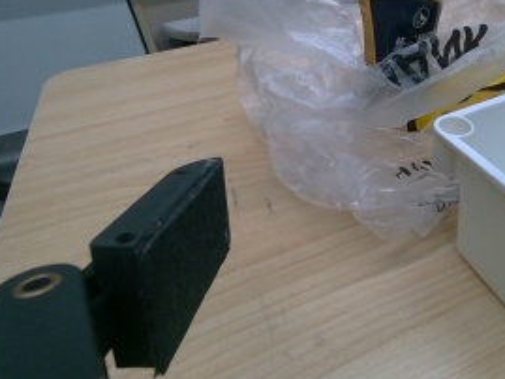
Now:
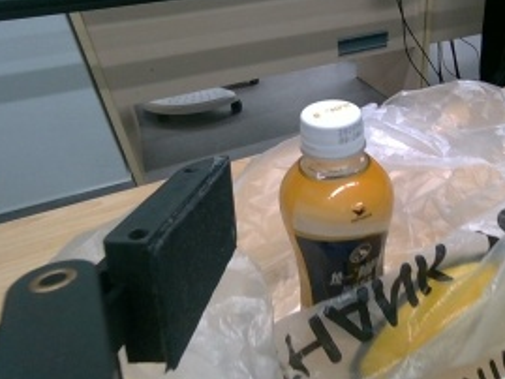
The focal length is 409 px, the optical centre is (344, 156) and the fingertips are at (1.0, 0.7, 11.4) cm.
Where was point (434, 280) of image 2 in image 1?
[476, 47]
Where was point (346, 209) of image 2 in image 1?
out of view
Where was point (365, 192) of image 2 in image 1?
out of view
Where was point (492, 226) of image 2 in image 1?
out of view
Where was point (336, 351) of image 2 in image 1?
[401, 88]
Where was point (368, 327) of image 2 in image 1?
[426, 74]
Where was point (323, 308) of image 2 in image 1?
[392, 56]
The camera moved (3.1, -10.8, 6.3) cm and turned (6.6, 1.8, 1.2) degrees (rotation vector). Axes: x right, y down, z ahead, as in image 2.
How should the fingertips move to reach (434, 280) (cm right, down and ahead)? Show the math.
Match in image 1: (476, 47)
Lens distortion: small
Corrected for the turn = (476, 47) rotated by (-6.6, -1.8, -1.2) degrees = (457, 94)
Shift in y = 94 - 280 = -186 px
Pixels from centre = 94 - 156 = -62 px
Depth = (focal length * move down - pixels from centre * move ahead) / shift = (409 * (-10.8) - (-62) * 6.3) / (-186) = (-4417.2 - (-390.6)) / (-186) = -4026.6 / (-186) = 21.6 cm
Right of the camera = (x - centre x) * depth / focal length = (434 - 344) * 21.6 / 409 = 4.8 cm
Down from the camera = (y - centre y) * depth / focal length = (280 - 156) * 21.6 / 409 = 6.5 cm
Offset = (right, down, depth) - fingertips = (4.8, 6.5, 21.6) - (1.0, 0.7, 11.4) = (3.8, 5.8, 10.2) cm
Is that point where the fingertips would close? no
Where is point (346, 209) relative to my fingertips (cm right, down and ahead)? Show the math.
Match in image 1: out of view, so can't triangulate
Estimated depth: about 19.1 cm
Right of the camera = (x - centre x) * depth / focal length = (346 - 344) * 19.1 / 409 = 0.1 cm
Down from the camera = (y - centre y) * depth / focal length = (209 - 156) * 19.1 / 409 = 2.5 cm
Offset = (right, down, depth) - fingertips = (0.1, 2.5, 19.1) - (1.0, 0.7, 11.4) = (-0.9, 1.8, 7.7) cm
Is that point where the fingertips would close? no
